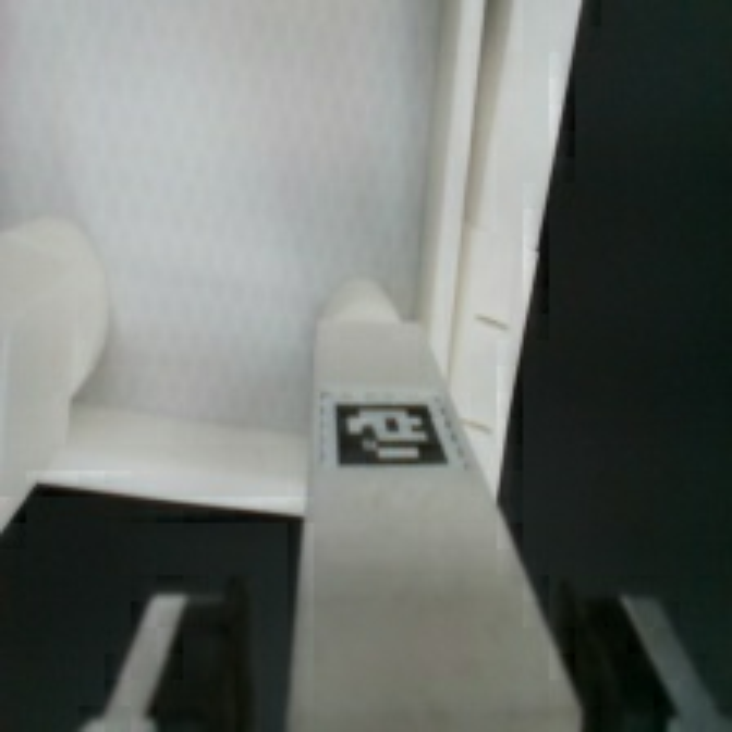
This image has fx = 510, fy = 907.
**How far away does the point at (125, 174) sit from the point where this was shot? (in centimeters)**
17.1

**Which of the two, the point at (661, 478) or the point at (432, 80), is further from the camera?**
point at (661, 478)

**Which is farther away in this picture, the point at (217, 325) or the point at (527, 155)?**
point at (217, 325)

**Find the real distance, not the image one, between the point at (432, 80) and the point at (527, 155). (in centimeters)**
3.8

**Quick one: depth of the point at (57, 276)? (in centimeters)**
14.3

**Determine whether the point at (272, 148) is positioned at a distance of less than 10 cm from the camera. Write 1 for yes and 0 for no.**
0

